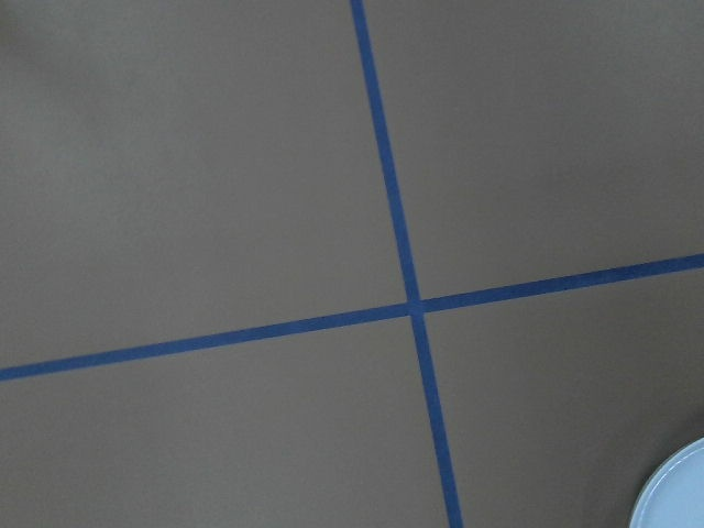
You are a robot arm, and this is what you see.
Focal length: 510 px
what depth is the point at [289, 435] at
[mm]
389 millimeters
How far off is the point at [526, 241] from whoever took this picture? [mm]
379 millimeters
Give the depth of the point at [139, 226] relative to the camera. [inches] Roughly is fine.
16 inches
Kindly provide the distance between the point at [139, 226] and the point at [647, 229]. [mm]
391 millimeters
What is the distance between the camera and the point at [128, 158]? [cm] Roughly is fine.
42 centimeters
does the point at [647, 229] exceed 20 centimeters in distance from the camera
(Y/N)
Y
